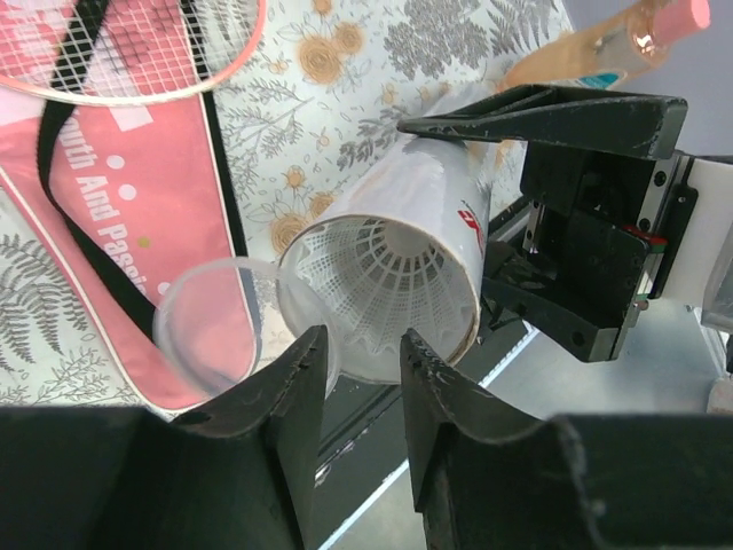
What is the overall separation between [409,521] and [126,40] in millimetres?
506

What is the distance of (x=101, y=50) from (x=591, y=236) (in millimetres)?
358

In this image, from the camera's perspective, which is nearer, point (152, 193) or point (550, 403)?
point (152, 193)

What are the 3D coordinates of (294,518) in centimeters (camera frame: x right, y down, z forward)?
(-1.4, 4.5, 8.3)

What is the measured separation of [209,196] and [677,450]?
0.37m

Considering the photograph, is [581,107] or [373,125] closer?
[581,107]

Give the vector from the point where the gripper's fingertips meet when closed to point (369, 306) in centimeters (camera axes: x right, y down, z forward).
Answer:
(0.2, -0.8, 2.9)

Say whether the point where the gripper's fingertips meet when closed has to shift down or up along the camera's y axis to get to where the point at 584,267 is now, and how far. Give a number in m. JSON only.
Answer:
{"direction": "up", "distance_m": 0.025}

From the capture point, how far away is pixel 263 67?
398 mm

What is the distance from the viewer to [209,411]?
0.256 feet

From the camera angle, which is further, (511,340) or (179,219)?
(511,340)

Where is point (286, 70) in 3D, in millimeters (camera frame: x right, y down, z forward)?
(-75, -192, 408)

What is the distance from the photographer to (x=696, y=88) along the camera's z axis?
58.8 centimetres

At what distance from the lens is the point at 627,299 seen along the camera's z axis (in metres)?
0.19

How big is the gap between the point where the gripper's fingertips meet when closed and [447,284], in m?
0.04

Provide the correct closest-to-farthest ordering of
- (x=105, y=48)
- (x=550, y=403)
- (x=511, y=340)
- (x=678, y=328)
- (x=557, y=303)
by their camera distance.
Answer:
1. (x=557, y=303)
2. (x=105, y=48)
3. (x=511, y=340)
4. (x=550, y=403)
5. (x=678, y=328)

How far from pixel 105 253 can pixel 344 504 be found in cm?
30.7

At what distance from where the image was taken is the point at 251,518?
0.06 m

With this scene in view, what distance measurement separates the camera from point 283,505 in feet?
0.23

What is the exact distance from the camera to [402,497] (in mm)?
459

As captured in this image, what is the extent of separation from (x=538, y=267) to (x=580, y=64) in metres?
0.29

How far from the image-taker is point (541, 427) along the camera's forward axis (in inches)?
1.40

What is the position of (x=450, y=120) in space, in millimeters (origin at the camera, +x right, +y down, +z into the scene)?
(41, -78, 220)

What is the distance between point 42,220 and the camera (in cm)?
30.7

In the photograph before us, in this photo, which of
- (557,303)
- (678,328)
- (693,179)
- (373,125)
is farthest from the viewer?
(678,328)

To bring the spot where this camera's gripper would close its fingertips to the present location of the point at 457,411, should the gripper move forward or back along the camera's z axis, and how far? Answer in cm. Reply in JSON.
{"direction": "back", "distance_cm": 7.0}

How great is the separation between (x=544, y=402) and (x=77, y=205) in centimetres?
53.4
